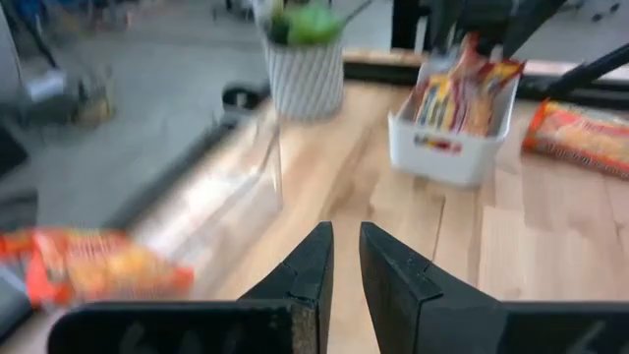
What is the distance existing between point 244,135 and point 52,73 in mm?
3420

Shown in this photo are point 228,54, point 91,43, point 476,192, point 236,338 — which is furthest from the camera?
point 91,43

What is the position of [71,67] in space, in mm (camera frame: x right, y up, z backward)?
(-2486, 1140, -3183)

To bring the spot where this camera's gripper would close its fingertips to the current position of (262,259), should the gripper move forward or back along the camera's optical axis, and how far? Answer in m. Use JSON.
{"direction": "forward", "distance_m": 0.242}

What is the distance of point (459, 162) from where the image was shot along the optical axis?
15.18 inches

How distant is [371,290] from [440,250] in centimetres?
28.2

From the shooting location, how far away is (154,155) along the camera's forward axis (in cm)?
206.7

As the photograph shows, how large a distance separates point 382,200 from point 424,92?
7.30 inches

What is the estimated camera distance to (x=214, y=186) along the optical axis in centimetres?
45.0

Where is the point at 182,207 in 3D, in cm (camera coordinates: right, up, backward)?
(-17.9, -3.7, -42.3)

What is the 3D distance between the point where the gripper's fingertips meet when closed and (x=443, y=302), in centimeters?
5.4

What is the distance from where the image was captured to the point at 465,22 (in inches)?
19.44

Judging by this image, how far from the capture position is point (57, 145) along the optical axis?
2270mm

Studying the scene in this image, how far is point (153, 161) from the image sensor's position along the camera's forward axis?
2019mm

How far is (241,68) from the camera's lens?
3048 millimetres

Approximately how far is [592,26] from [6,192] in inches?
180.93

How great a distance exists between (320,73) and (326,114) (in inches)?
2.99

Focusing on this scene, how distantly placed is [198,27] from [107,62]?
1.23 meters

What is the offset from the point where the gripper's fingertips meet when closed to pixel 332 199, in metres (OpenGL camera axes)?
(0.010, -0.005, -0.303)

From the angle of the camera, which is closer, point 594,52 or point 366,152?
point 366,152

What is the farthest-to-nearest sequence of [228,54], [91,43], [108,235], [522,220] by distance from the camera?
[91,43] → [228,54] → [522,220] → [108,235]

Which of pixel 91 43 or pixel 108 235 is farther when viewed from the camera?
pixel 91 43

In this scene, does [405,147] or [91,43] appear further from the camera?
[91,43]

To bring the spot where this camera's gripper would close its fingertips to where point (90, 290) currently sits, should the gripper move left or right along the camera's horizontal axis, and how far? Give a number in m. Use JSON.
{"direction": "left", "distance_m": 0.191}

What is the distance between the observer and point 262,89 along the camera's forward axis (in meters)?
0.61

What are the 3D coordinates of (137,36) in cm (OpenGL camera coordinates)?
(-230.7, 183.6, -404.0)

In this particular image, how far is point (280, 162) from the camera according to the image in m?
0.48
